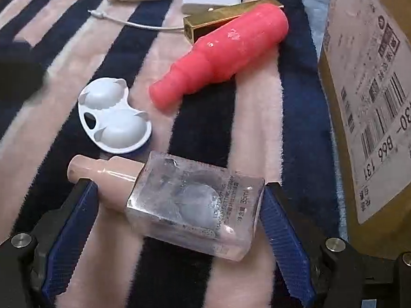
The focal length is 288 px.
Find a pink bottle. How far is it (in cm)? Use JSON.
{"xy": [223, 56], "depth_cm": 17.3}
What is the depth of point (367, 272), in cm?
6.1
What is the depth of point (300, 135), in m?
0.155
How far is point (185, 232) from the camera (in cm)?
10.1
